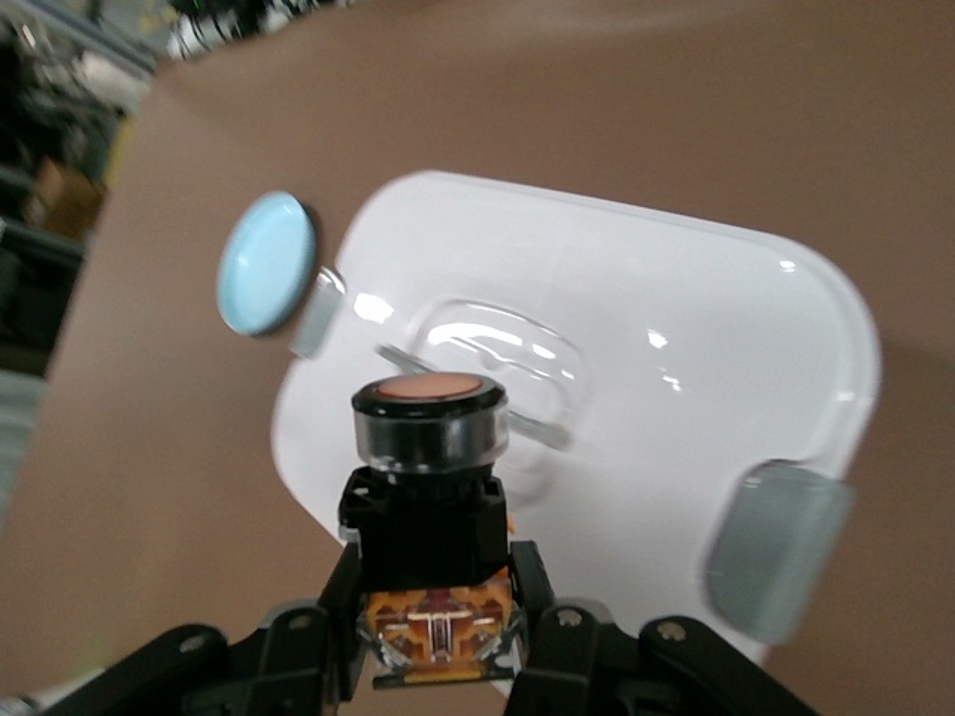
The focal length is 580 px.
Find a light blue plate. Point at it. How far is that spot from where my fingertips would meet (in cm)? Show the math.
Where the fingertips would meet: at (443, 570), depth ≈ 16.4 cm
Light blue plate: at (266, 264), depth ≈ 73.1 cm
Forward = object depth - fingertip depth = 73.1 - 16.4 = 56.7 cm
Right of the fingertips ≈ -26.2 cm
Down from the fingertips ≈ -18.1 cm
Distance = √(forward² + right² + down²) = √(56.7² + (-26.2)² + (-18.1)²) = 65.0 cm
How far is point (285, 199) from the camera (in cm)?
73.2
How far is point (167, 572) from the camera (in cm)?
72.0
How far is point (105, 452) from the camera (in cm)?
90.6
